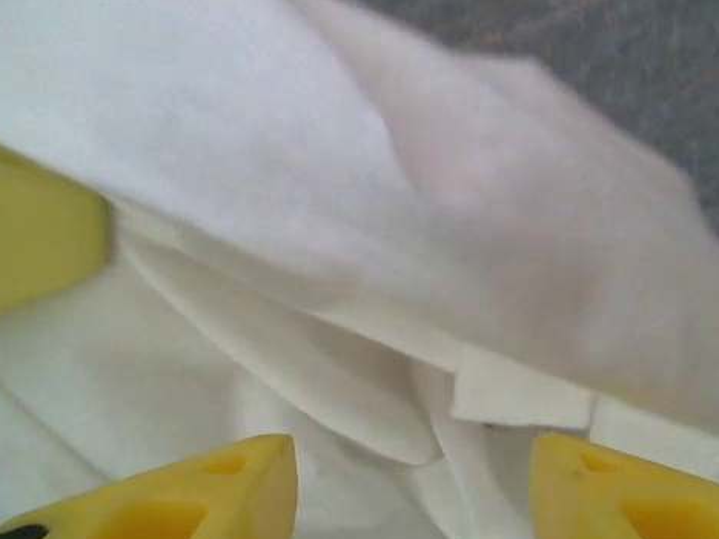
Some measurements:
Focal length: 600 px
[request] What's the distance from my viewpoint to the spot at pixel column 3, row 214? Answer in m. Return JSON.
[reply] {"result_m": 0.091}
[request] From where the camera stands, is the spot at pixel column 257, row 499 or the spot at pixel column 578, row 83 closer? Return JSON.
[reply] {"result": "spot at pixel column 257, row 499"}
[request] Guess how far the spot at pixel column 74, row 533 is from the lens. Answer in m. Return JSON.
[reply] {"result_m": 0.067}
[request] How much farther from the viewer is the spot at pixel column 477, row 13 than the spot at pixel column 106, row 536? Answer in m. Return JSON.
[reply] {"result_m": 0.338}
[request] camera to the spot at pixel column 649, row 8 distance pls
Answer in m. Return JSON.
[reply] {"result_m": 0.313}
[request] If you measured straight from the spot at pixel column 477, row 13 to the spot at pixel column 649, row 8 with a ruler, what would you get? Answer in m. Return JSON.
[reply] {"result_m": 0.129}
